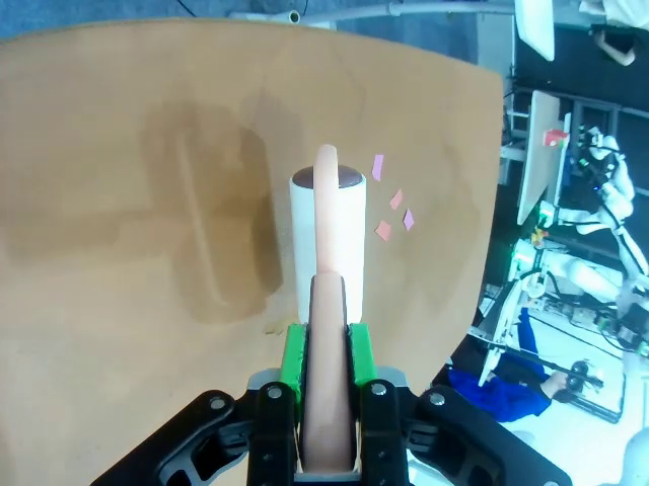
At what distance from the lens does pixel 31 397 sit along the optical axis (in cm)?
13.7

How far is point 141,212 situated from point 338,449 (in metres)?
0.146

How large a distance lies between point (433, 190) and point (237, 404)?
0.399m

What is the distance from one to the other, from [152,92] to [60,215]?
7.5 centimetres

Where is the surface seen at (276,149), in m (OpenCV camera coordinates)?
(-0.031, -0.065, 0.233)

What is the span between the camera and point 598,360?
3.389 metres

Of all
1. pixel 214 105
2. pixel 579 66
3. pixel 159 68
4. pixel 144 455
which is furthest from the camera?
pixel 579 66

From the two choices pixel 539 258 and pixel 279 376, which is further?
pixel 539 258

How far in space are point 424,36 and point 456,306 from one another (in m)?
1.857

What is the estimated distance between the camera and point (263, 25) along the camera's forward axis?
197mm

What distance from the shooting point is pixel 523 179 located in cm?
138.0

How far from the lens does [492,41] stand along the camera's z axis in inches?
112.44

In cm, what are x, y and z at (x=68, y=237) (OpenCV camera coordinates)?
(-12.0, -0.5, 14.4)

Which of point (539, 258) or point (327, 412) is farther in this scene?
point (539, 258)

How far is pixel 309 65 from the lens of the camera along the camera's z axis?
235mm

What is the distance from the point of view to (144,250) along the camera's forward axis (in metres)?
0.179

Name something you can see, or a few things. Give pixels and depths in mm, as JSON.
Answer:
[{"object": "scraps", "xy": [395, 197], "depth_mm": 374}, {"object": "roller", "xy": [327, 228], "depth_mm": 174}]

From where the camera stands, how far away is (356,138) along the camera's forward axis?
297 millimetres
